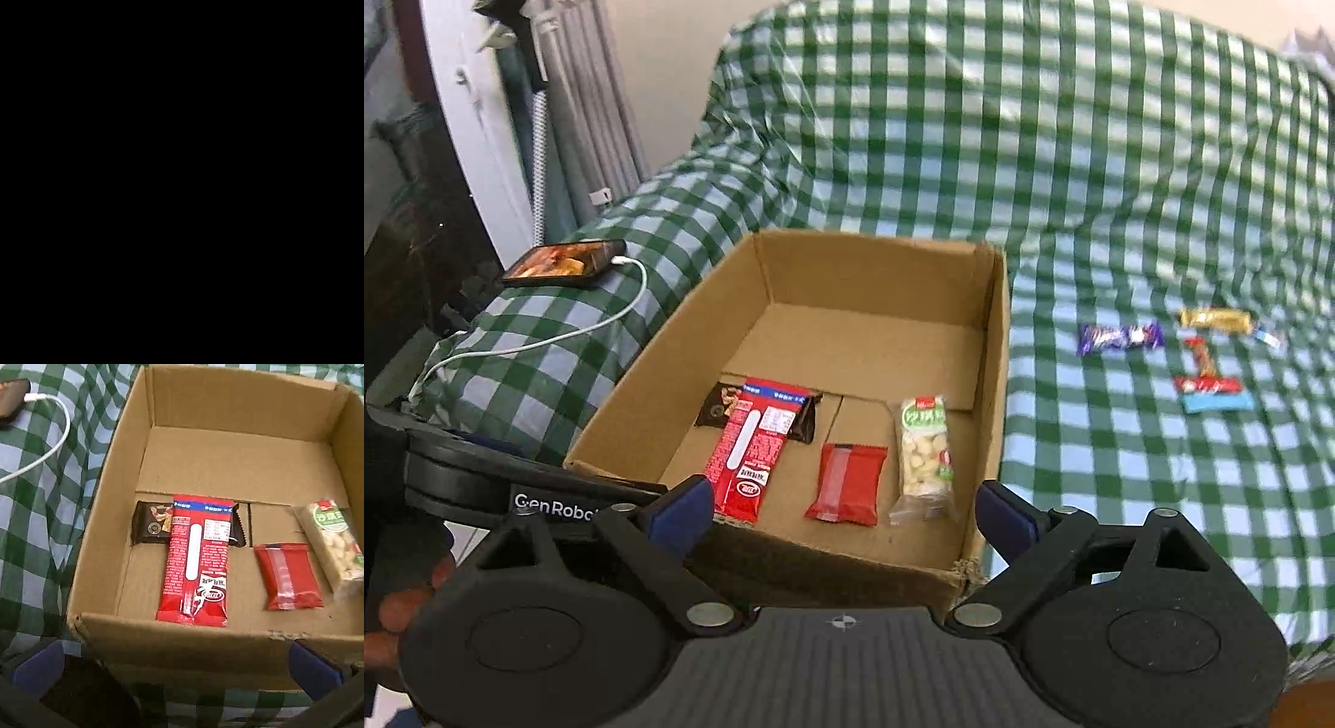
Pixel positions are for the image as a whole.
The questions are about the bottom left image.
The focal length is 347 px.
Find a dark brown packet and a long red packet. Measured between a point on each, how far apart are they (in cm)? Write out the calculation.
Dark brown packet: at (149, 524), depth ≈ 36.0 cm
Long red packet: at (195, 563), depth ≈ 33.0 cm
Difference in the image plane ≈ 6.2 cm
Depth difference = 36.0 − 33.0 = 3.0 cm
Distance = √(difference in the image plane² + depth difference²) = √(6.2² + 3.0²) = 6.9 cm
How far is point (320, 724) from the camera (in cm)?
6.3
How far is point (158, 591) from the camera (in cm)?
33.3
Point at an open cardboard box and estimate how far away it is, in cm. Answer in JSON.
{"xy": [114, 470], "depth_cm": 31.1}
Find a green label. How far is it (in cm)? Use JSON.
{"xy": [329, 518], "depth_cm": 34.8}
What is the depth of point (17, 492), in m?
0.291
